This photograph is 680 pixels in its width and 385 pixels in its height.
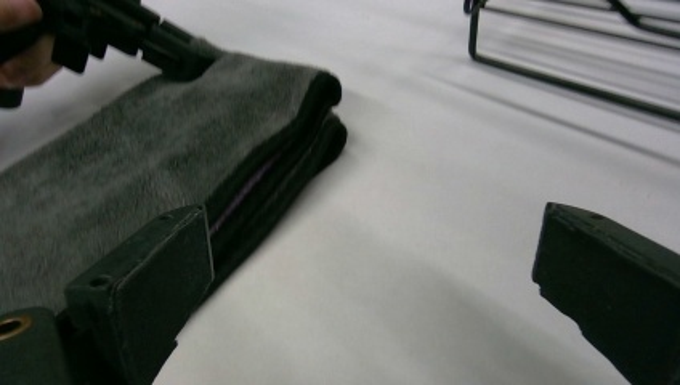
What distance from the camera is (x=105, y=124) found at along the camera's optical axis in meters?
0.212

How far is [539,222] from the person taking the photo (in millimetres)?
144

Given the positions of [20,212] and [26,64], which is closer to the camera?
[20,212]

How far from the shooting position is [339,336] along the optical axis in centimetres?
13.3

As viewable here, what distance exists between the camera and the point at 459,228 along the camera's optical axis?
0.149 m

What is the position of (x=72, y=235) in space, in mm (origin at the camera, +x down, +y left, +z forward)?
(20, 126, 163)

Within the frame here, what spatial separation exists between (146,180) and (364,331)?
12.7cm

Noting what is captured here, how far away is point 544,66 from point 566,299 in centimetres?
16.4

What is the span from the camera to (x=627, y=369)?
69mm

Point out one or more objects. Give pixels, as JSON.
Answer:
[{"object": "wire rack", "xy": [563, 48]}]

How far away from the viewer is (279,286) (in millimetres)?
150

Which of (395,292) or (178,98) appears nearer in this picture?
(395,292)

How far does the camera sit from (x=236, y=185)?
15.8 cm

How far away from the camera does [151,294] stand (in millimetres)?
66

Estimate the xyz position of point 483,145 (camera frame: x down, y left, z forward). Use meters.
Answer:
(-0.023, -0.072, 0.173)

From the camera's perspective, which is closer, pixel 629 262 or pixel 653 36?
pixel 629 262

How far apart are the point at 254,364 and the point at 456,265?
0.288ft

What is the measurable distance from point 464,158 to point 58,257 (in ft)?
0.642
